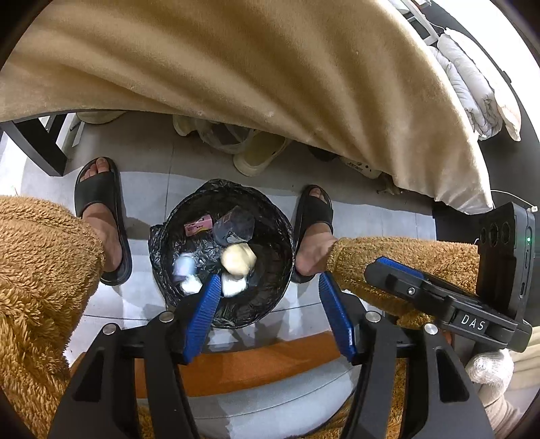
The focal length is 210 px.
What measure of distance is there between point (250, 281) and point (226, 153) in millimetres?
325

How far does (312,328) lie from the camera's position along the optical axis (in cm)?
57.5

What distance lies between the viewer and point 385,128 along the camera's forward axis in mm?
192

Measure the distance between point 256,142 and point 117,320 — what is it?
0.547 meters

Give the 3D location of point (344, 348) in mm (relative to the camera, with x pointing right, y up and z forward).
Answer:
(29, -49, 69)

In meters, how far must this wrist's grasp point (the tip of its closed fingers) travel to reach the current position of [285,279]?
0.259

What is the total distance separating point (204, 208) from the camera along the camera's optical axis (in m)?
0.394

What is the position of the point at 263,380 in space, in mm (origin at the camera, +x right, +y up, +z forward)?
(-10, -195, 211)

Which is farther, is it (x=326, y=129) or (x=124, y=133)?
(x=124, y=133)

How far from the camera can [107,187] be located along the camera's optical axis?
328 mm

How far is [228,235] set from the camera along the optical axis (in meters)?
0.438

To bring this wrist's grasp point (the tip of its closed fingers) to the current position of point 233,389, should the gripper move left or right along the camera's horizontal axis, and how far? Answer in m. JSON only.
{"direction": "left", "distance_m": 0.043}

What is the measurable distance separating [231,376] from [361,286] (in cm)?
27.0

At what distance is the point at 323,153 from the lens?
0.642m

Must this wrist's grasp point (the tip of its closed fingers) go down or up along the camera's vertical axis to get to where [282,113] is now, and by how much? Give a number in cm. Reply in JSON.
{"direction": "up", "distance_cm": 14.9}

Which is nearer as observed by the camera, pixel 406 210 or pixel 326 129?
pixel 326 129

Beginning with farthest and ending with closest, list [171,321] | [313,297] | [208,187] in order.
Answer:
1. [313,297]
2. [208,187]
3. [171,321]

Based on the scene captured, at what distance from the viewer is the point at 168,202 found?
436 mm

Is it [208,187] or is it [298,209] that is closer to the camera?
[208,187]

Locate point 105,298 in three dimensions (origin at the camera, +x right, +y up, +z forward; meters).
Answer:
(-0.368, -0.161, 0.332)

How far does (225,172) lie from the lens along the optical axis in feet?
1.661

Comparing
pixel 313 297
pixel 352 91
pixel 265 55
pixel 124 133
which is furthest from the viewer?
pixel 313 297

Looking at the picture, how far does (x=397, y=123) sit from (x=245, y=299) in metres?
0.414

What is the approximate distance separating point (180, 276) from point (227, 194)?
0.662 feet

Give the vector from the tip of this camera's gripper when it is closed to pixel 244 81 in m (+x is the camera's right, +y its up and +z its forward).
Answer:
(-0.022, 0.154, 0.011)

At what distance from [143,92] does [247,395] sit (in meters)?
0.316

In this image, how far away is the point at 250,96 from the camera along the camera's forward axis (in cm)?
16.1
